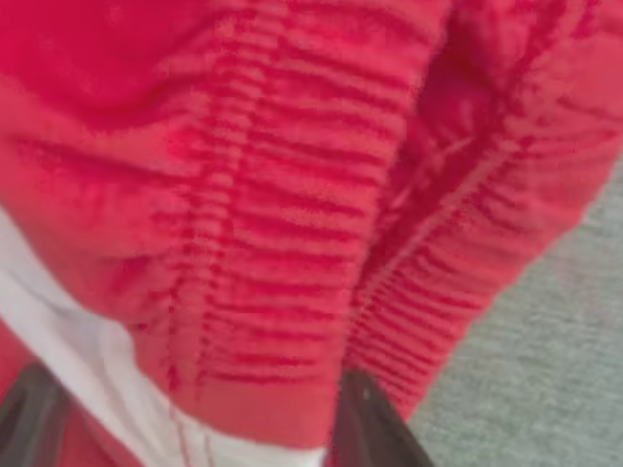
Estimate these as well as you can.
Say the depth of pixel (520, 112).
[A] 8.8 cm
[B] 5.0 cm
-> [A] 8.8 cm
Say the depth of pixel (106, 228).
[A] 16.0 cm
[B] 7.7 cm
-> [B] 7.7 cm
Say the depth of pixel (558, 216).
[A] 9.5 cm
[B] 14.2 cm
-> [A] 9.5 cm
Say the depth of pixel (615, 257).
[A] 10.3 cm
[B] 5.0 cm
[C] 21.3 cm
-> [A] 10.3 cm
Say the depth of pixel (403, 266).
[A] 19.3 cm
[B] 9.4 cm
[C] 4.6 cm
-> [B] 9.4 cm
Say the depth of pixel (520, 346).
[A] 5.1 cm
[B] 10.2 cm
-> [B] 10.2 cm
